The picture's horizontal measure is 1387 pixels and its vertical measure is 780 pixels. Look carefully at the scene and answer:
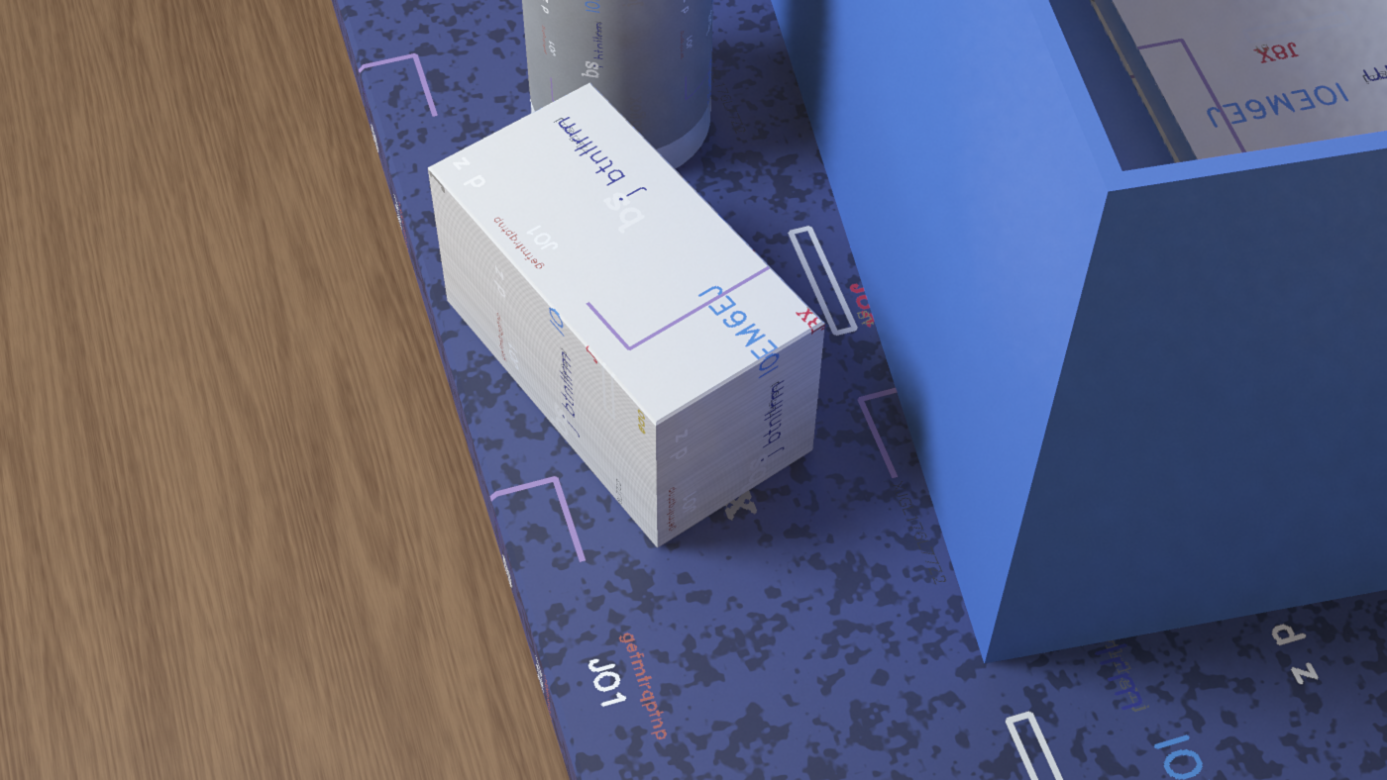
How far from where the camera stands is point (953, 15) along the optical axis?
0.546 m

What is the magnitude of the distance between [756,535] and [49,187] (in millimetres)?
1468

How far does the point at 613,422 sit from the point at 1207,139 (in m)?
0.251

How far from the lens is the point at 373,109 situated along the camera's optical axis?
76.1 centimetres

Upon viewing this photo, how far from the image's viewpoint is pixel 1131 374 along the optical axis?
51.1 centimetres

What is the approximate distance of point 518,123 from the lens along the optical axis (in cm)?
66.1

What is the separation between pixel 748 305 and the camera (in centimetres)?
61.9

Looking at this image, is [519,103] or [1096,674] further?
[519,103]

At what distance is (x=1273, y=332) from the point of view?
509mm

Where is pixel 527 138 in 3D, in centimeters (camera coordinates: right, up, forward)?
(-5.3, 8.1, 65.7)

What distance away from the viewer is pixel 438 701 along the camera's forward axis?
1.648 metres

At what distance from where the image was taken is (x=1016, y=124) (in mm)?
506

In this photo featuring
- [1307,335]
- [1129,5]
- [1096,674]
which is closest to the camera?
[1307,335]

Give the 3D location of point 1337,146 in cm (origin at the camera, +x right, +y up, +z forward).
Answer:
(14.3, 5.4, 45.7)

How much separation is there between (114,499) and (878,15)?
4.174 feet

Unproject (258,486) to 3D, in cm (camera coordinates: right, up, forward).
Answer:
(-37.3, -8.3, 176.4)

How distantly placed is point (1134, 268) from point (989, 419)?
11.0 cm

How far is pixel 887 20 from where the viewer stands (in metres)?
0.618

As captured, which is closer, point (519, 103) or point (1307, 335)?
point (1307, 335)

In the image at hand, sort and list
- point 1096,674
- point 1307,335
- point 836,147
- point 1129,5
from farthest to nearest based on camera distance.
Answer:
point 1129,5 → point 836,147 → point 1096,674 → point 1307,335

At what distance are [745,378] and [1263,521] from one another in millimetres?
155

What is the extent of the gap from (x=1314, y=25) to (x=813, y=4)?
19.2cm

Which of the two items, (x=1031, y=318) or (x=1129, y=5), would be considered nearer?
(x=1031, y=318)
